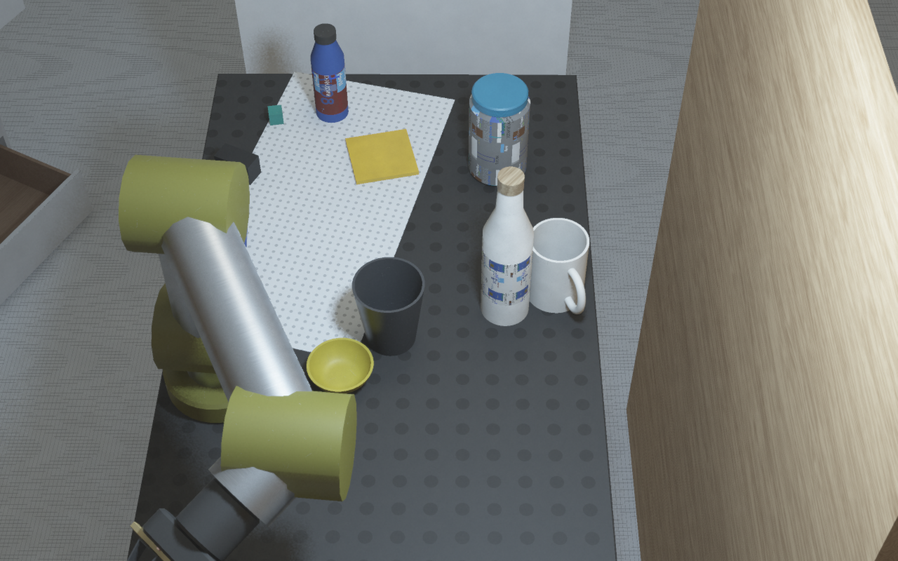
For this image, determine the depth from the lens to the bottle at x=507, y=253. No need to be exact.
about 1.5 m
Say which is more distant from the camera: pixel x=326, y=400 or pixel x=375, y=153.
pixel x=375, y=153
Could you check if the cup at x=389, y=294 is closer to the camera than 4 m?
yes
